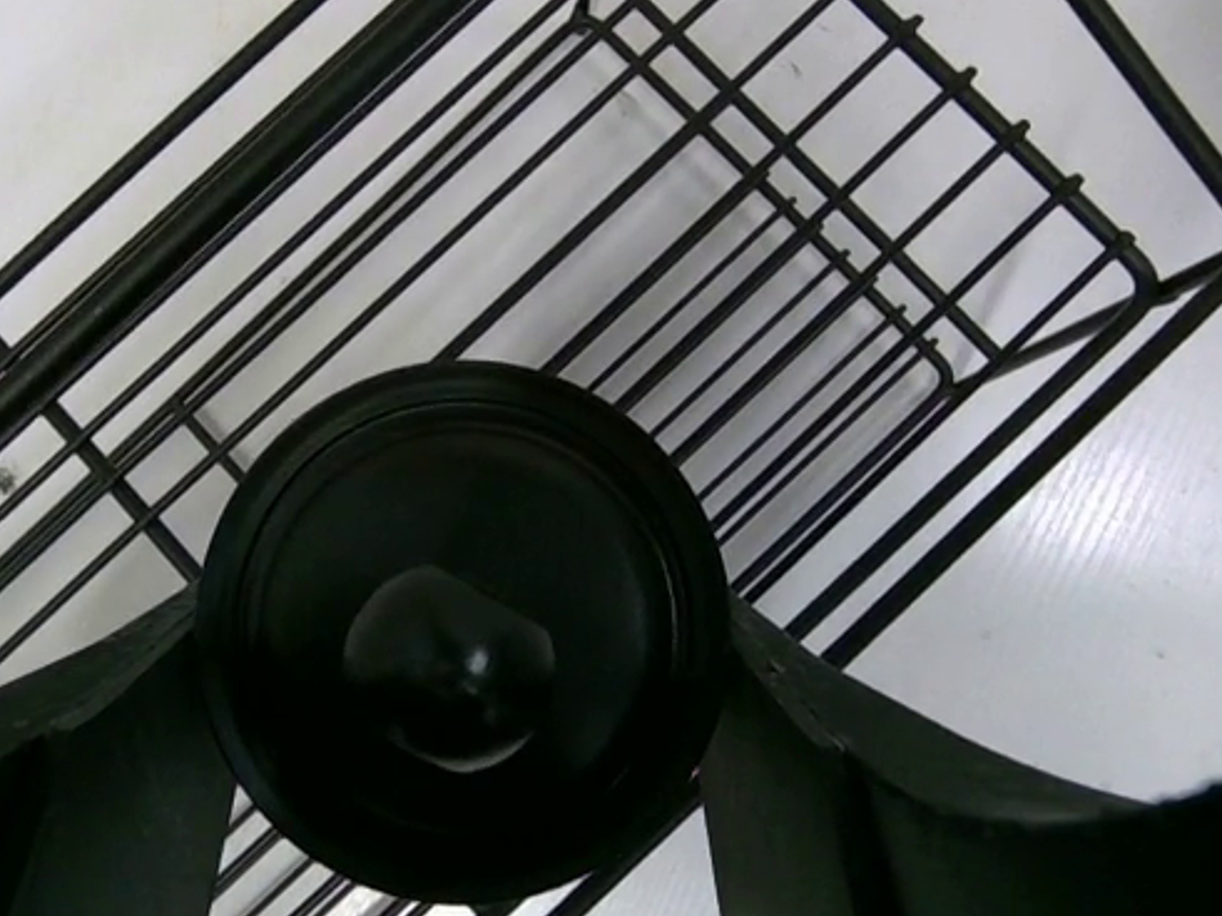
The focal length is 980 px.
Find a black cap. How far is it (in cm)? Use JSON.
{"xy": [466, 593], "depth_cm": 9.9}
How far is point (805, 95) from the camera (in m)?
0.368
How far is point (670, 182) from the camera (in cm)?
36.8
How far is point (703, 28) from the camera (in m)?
0.372
